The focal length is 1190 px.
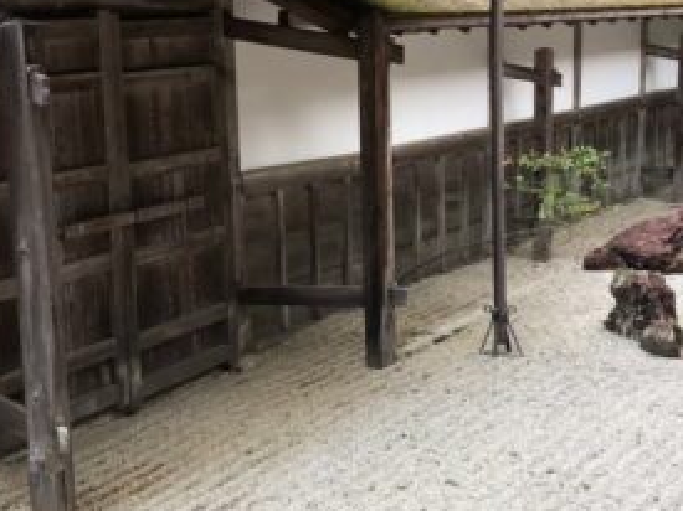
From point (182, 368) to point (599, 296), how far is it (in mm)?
4138

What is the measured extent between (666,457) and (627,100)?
28.7 feet

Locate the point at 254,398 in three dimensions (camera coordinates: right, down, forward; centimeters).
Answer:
(-60, 98, 815)

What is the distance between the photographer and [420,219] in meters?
11.5

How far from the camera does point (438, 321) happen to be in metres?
10.1

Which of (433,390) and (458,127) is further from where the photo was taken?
(458,127)

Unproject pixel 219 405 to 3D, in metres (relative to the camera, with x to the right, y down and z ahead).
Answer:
(-0.82, 1.02, 8.00)

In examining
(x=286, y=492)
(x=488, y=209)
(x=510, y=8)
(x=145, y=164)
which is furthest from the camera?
(x=488, y=209)

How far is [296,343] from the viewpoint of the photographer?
9451 mm

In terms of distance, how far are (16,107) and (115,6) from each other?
6.45ft

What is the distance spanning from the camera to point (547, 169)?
12.2m

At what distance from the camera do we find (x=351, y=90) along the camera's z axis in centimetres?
1021

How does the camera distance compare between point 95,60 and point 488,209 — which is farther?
point 488,209

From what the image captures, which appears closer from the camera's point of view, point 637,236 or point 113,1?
point 113,1

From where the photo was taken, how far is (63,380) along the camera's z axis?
5.90m

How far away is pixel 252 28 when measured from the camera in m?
8.05

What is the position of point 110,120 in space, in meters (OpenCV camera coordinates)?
(-1.45, -0.85, 7.46)

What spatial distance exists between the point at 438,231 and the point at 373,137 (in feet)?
11.5

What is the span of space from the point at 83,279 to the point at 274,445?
159 cm

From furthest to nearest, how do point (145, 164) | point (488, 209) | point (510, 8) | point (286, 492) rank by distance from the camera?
point (488, 209), point (510, 8), point (145, 164), point (286, 492)

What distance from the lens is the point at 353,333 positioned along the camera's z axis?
974cm

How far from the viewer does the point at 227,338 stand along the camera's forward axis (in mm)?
8722

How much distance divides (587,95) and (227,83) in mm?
6817
